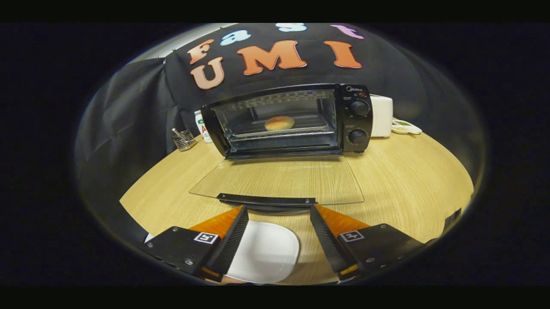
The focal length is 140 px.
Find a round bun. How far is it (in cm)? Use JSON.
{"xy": [281, 122], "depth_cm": 31.2}
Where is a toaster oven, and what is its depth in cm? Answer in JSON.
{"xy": [329, 107], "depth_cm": 26.9}
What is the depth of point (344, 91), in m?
0.193
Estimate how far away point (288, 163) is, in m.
0.317
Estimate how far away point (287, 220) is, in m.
0.186
